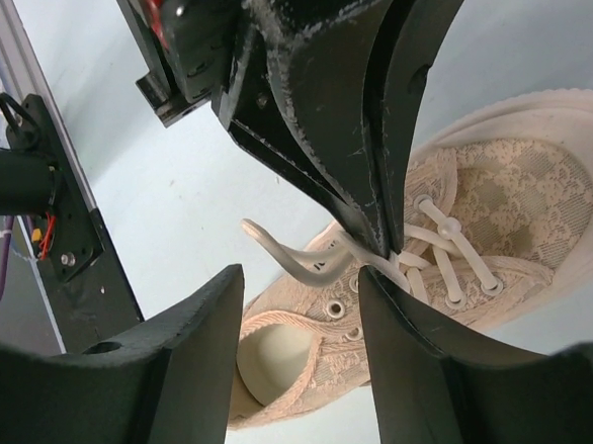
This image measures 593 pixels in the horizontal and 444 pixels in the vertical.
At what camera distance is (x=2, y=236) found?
17.95 inches

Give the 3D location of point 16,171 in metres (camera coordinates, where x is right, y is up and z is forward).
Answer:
(-0.257, 0.046, 0.364)

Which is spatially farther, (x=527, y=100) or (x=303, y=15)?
(x=527, y=100)

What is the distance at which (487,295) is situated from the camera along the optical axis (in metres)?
0.169

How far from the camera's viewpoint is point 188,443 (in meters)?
0.079

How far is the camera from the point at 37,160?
387 millimetres

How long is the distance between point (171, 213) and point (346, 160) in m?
0.257

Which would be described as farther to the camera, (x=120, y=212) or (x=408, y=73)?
(x=120, y=212)

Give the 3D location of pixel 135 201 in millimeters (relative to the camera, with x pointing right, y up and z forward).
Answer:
(-144, 18, 355)

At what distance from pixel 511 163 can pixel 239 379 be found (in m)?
0.190

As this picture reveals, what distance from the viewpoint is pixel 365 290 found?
0.437ft

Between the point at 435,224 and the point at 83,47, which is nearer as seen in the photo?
the point at 435,224

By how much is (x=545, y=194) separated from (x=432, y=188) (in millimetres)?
46

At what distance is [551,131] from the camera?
0.504 ft

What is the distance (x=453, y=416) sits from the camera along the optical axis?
0.056 m

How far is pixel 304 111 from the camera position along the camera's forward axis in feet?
0.258

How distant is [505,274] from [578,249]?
28 mm

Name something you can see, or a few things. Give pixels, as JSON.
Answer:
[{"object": "off-white lace", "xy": [288, 260]}]
